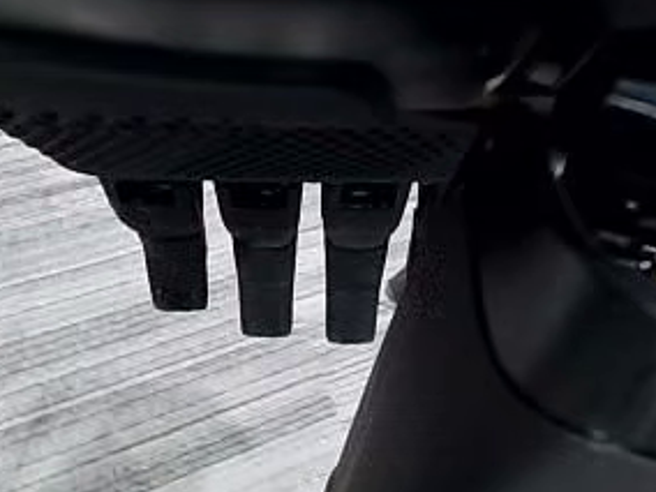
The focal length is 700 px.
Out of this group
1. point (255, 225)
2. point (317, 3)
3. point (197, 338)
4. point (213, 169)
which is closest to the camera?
point (317, 3)

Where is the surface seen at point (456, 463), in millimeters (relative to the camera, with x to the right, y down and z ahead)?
(11, 18, 58)

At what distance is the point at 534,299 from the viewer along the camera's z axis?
0.052 metres

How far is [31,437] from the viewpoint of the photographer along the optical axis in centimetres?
52.9

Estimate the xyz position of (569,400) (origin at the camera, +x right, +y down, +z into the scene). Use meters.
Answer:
(0.018, 0.011, 0.051)

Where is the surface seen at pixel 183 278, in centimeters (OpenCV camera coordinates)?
(-3.4, 0.8, 16.6)

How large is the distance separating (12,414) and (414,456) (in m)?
0.542

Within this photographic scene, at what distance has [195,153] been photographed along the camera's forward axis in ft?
0.276

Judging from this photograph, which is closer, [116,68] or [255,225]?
[116,68]

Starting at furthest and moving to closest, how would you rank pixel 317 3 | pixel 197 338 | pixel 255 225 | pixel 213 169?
pixel 197 338 → pixel 255 225 → pixel 213 169 → pixel 317 3

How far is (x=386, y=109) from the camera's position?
0.062 m

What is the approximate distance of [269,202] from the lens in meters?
0.128

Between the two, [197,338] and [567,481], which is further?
[197,338]

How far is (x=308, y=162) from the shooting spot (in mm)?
83

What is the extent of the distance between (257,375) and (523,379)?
55.5cm

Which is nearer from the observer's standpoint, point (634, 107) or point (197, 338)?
point (634, 107)

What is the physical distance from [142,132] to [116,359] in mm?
515

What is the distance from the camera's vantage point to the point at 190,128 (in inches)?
3.02

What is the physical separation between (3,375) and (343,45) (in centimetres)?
55.5

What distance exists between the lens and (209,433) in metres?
0.568

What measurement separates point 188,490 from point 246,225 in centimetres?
47.0

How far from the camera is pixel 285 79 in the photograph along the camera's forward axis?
2.27 inches
